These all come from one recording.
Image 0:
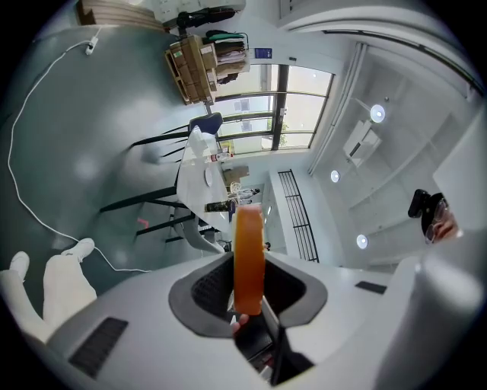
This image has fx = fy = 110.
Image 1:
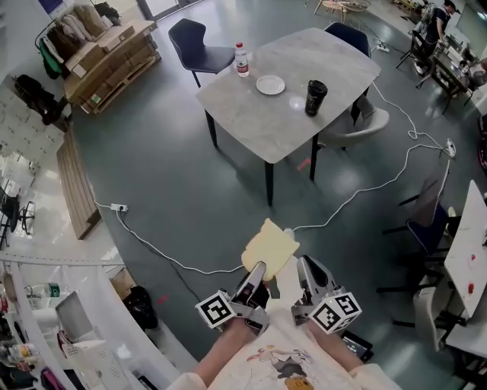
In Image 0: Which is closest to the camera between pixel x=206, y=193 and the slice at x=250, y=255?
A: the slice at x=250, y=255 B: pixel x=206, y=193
A
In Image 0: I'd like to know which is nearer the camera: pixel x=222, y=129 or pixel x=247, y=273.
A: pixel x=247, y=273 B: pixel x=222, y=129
A
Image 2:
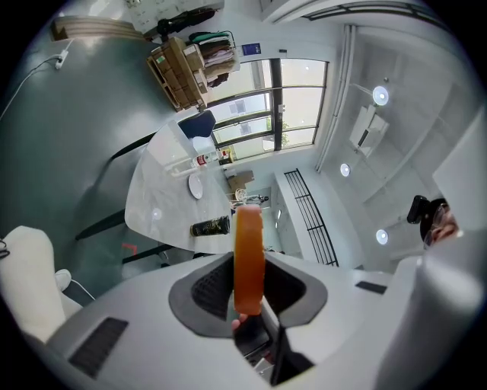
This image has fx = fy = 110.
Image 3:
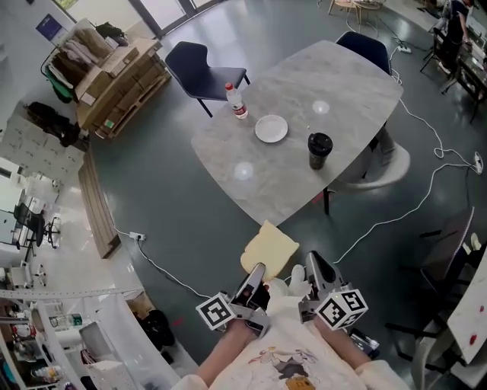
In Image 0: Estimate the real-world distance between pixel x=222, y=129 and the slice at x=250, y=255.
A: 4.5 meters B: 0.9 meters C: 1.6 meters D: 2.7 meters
A
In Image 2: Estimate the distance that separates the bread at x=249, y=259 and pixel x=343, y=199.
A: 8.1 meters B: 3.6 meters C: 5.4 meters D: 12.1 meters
C
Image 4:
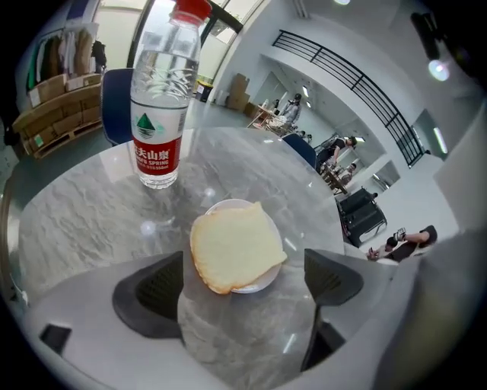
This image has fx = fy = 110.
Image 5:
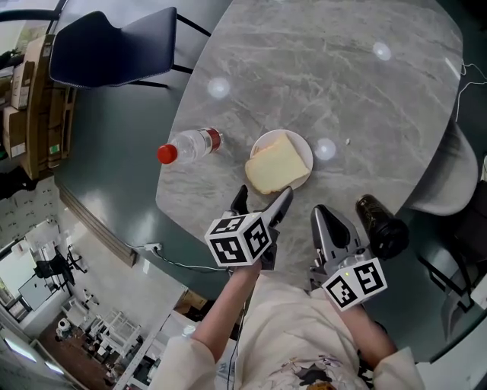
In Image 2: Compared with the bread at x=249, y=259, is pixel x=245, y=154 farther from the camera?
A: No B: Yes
B
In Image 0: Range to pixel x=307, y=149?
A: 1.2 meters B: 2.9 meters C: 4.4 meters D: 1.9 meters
C
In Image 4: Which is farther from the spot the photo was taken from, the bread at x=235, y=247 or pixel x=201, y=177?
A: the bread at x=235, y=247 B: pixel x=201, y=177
B
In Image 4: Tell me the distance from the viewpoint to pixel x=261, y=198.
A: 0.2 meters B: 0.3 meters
B
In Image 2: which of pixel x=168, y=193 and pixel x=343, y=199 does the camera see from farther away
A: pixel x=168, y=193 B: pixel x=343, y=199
B
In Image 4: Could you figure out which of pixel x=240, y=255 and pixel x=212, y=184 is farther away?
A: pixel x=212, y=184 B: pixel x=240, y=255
A
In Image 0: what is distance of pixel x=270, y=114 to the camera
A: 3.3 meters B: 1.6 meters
A
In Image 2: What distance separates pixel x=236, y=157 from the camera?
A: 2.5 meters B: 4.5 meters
B
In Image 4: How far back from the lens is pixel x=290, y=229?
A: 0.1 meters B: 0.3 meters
B
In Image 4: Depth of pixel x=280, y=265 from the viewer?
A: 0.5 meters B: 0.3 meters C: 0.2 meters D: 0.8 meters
C
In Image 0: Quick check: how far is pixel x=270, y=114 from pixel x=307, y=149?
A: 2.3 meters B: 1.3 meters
A
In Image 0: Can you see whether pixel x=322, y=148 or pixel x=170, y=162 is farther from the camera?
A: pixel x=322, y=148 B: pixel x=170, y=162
A
